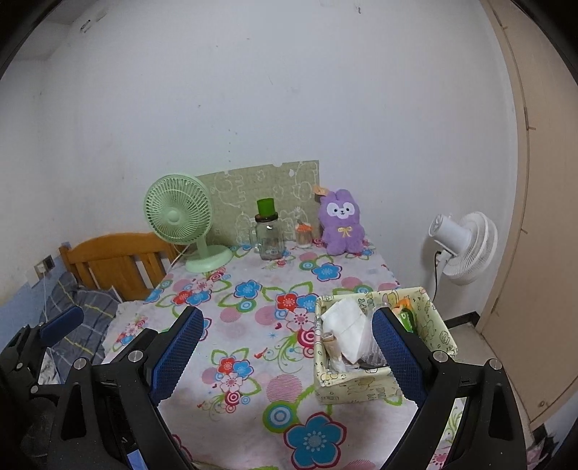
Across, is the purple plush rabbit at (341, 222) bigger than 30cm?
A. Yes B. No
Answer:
B.
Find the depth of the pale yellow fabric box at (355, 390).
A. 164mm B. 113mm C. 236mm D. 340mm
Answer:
C.
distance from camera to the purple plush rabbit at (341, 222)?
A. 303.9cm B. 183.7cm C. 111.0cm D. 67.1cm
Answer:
D.
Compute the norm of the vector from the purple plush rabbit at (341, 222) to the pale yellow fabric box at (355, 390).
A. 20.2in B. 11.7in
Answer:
A.
